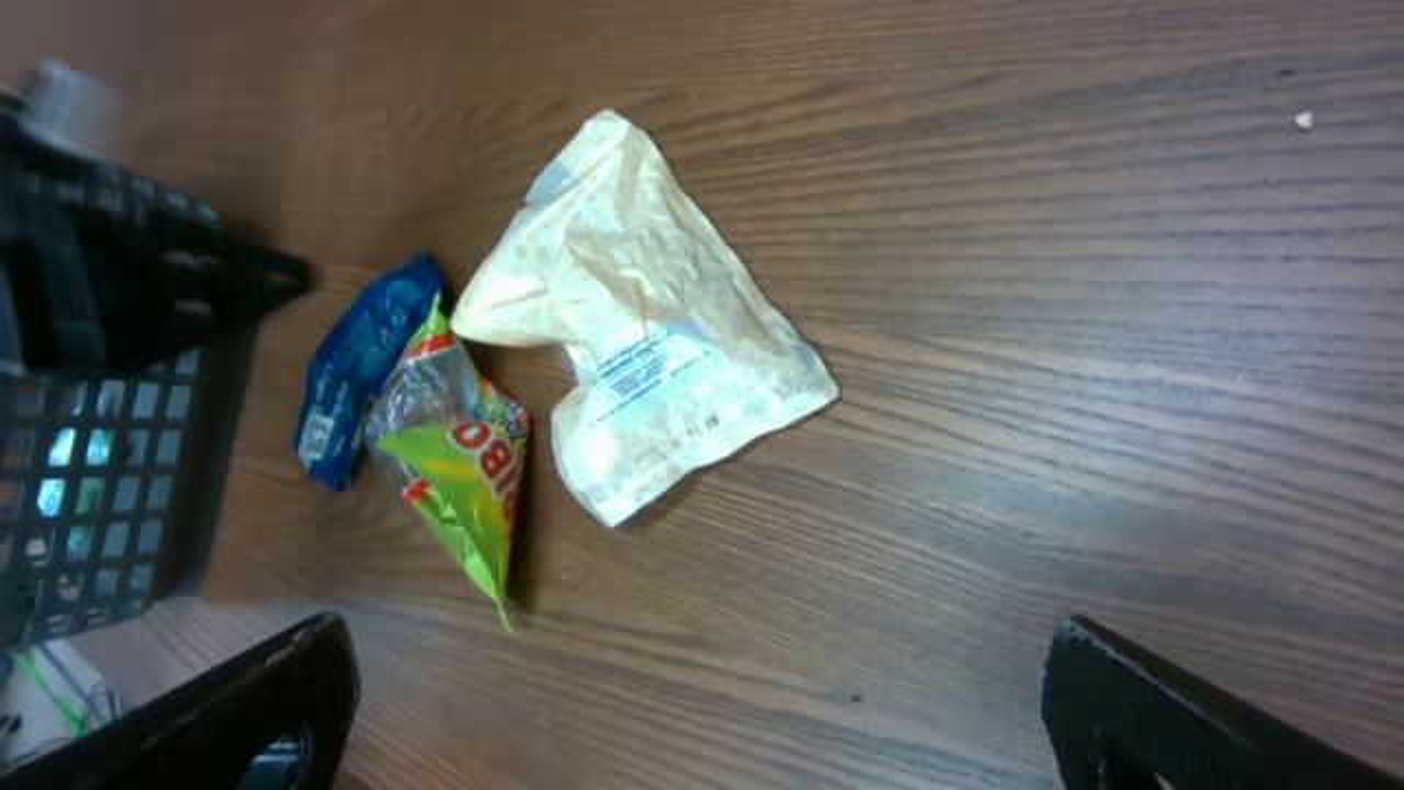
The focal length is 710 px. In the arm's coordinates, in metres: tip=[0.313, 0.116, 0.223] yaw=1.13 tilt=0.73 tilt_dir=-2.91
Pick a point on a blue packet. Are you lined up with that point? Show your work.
Blue packet: at (358, 352)
Spot straight below the gripper: (970, 535)
Error right in the image ~ -0.360 m
Error up in the image ~ 0.103 m
Image right, in the arm's axes = (cos(yaw), sin(yaw)) = (cos(1.13), sin(1.13)) = (0.427, 0.904)
Image up, in the arm's axes = (-sin(yaw), cos(yaw)) = (-0.904, 0.427)
Move = error right * image right + error up * image up = -0.360 * (0.427, 0.904) + 0.103 * (-0.904, 0.427) = (-0.247, -0.281) m
Target = tip + move = (0.313, 0.116) + (-0.247, -0.281) = (0.066, -0.165) m
Length of the move = sqrt((-0.247)**2 + (-0.281)**2) = 0.374 m
Lined up (within 0.02 m)? 0.374 >= 0.02, so no
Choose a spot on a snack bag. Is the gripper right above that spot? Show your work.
Snack bag: at (446, 426)
Spot straight below the gripper: (970, 535)
Error right in the image ~ -0.262 m
Error up in the image ~ 0.051 m
Image right, in the arm's axes = (cos(yaw), sin(yaw)) = (cos(1.13), sin(1.13)) = (0.427, 0.904)
Image up, in the arm's axes = (-sin(yaw), cos(yaw)) = (-0.904, 0.427)
Move = error right * image right + error up * image up = -0.262 * (0.427, 0.904) + 0.051 * (-0.904, 0.427) = (-0.158, -0.215) m
Target = tip + move = (0.313, 0.116) + (-0.158, -0.215) = (0.155, -0.099) m
Length of the move = sqrt((-0.158)**2 + (-0.215)**2) = 0.267 m
Lined up (within 0.02 m)? 0.267 >= 0.02, so no
